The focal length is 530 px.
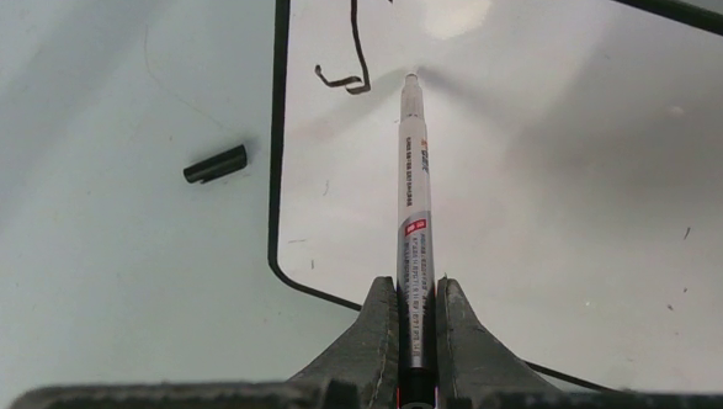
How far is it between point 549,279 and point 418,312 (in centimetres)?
16.8

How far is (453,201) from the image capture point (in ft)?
0.816

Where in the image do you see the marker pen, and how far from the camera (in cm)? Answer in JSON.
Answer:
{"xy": [414, 197], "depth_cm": 16.0}

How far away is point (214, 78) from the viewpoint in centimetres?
38.2

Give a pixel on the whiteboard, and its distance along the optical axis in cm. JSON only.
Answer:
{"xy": [637, 168], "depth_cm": 20.7}

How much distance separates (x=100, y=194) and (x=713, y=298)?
37.1 centimetres

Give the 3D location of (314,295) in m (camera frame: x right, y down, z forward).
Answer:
(-0.028, 0.055, 0.325)

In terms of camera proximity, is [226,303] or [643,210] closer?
[643,210]

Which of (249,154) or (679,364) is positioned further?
(249,154)

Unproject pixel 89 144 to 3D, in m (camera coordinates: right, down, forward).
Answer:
(-0.182, -0.040, 0.382)

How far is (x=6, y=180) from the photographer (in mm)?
382

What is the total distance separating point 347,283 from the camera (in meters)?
0.310

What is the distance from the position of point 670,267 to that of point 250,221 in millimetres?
251

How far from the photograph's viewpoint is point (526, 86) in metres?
0.204

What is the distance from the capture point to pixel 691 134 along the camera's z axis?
0.192 metres

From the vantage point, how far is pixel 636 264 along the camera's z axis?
23.5cm

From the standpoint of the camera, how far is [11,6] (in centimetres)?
41.0

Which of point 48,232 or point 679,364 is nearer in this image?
point 679,364

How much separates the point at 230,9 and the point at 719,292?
13.94 inches
